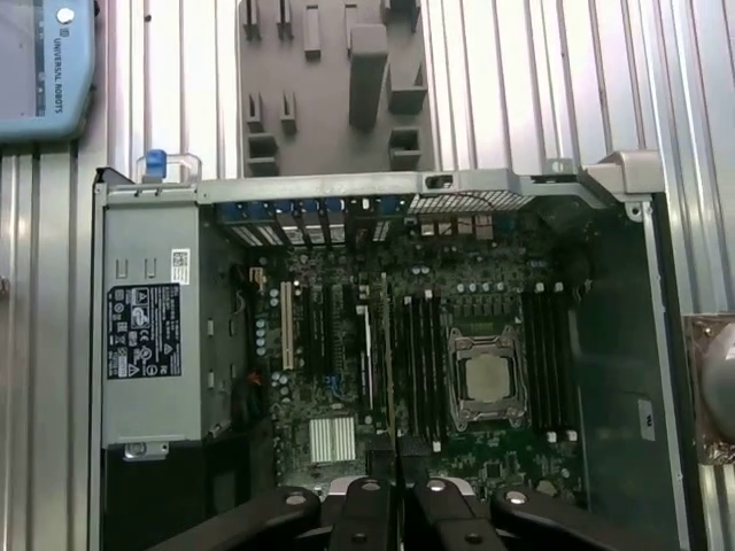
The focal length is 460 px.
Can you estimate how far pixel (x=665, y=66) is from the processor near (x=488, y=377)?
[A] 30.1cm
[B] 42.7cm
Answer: B
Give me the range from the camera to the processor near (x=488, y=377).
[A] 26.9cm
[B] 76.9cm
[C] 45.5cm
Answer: C
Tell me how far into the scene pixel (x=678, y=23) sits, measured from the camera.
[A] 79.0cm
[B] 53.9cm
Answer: B
